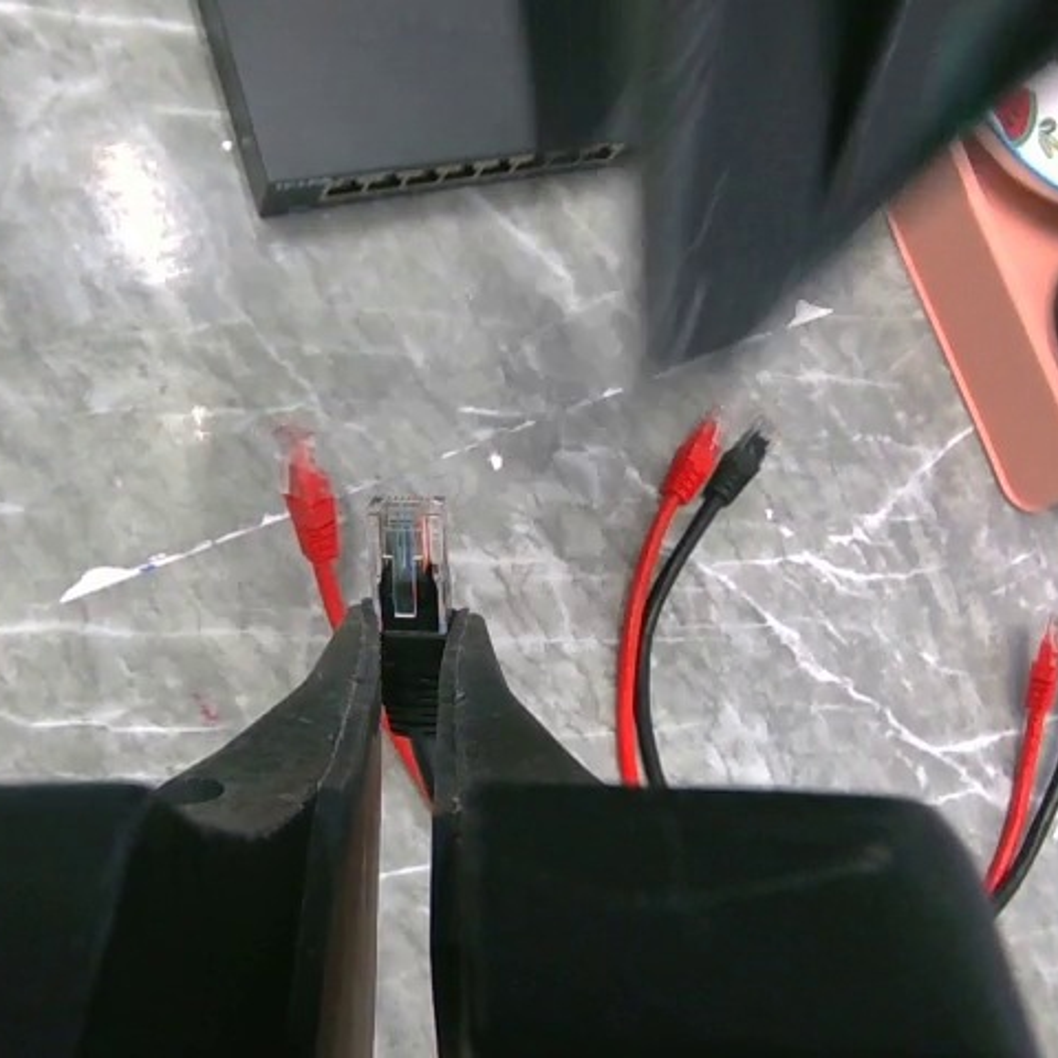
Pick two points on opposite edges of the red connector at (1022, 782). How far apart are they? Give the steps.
True size ~ 11.6 cm
Opposite edges: (1001, 882), (1057, 619)
Size in pixels = sqrt((1057 - 1001)**2 + (882 - 619)**2) = 269 px
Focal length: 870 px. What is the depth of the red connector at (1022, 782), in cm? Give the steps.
Distance = focal length * true size / size in pixels = 870 * 11.6 / 269 = 37.5 cm
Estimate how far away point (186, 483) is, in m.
0.278
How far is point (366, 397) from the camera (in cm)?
30.1
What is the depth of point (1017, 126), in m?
0.386
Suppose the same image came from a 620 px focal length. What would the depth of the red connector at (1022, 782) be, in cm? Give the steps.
Distance = focal length * true size / size in pixels = 620 * 11.6 / 269 = 26.7 cm
